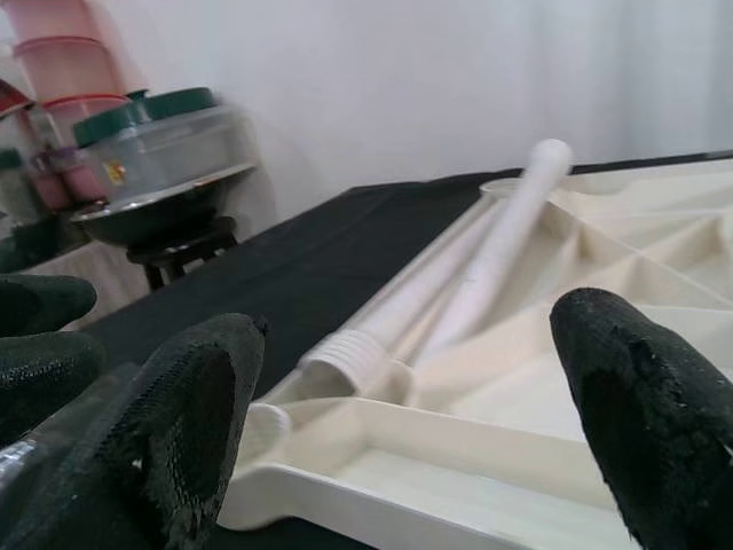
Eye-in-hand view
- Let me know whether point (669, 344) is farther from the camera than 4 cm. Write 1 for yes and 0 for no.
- 1
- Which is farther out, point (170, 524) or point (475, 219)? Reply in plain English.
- Depth comparison of point (170, 524) and point (475, 219): the farther is point (475, 219).
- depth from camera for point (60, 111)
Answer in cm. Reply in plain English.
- Point (60, 111) has a depth from the camera of 117.6 cm.
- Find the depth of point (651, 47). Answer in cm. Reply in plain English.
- Looking through the camera, point (651, 47) is about 59.4 cm away.
